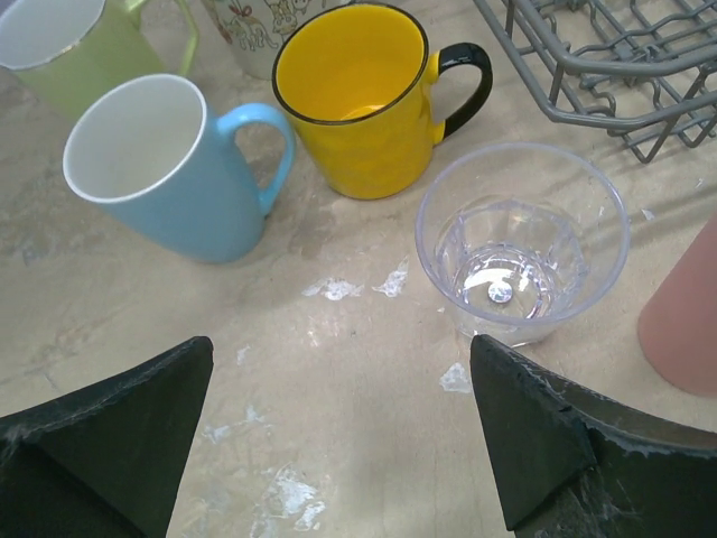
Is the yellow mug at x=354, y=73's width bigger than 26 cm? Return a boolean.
false
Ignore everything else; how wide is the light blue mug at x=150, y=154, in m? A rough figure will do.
0.08 m
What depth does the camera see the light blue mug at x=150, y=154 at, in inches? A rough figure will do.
10 in
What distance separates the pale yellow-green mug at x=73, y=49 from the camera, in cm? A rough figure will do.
25 cm
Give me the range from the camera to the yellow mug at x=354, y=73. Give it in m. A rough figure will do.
0.29 m
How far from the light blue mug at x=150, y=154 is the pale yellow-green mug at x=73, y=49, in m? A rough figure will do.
0.07 m
